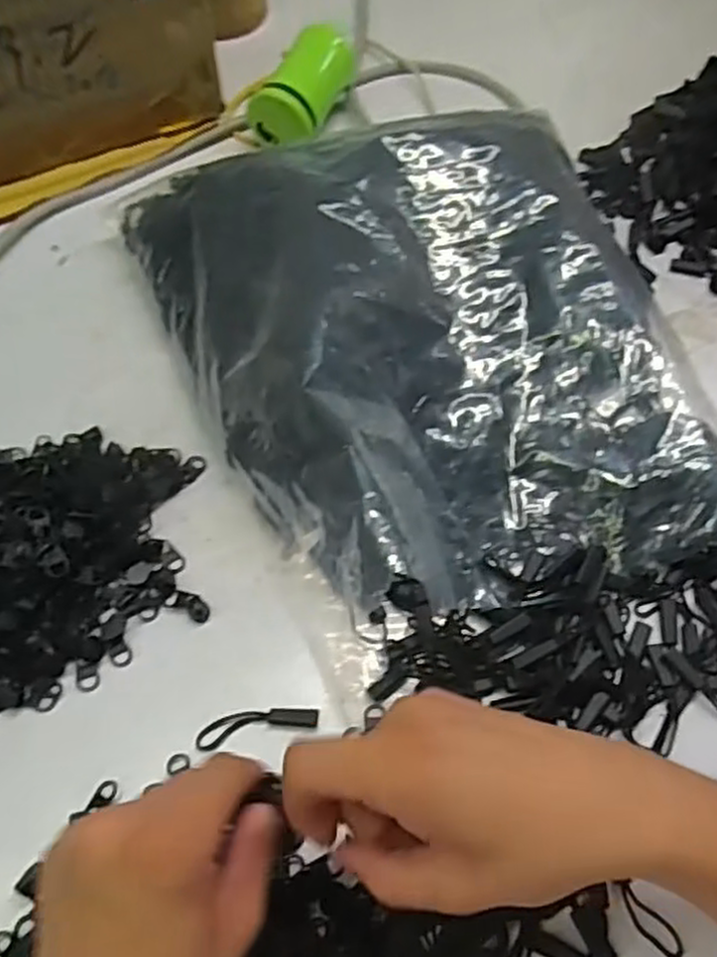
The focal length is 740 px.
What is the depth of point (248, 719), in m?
0.35
